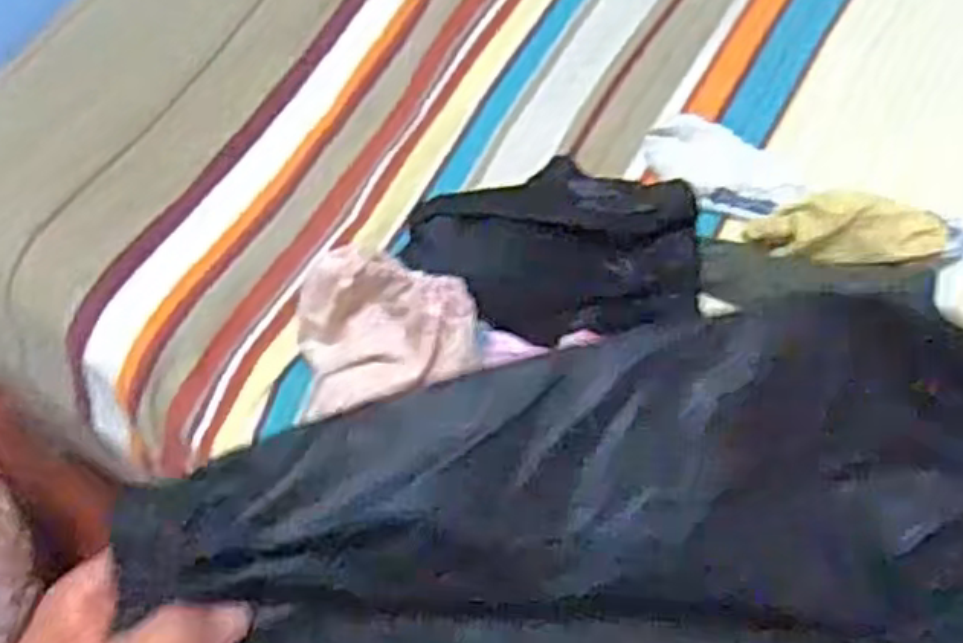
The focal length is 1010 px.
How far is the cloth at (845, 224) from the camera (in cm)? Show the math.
Opposite edges: (740, 225), (950, 232)
True size ~ 12.5 cm
Size in pixels = sqrt((950 - 740)**2 + (232 - 225)**2) = 210 px
Depth = focal length * true size / size in pixels = 1010 * 12.5 / 210 = 60.1 cm
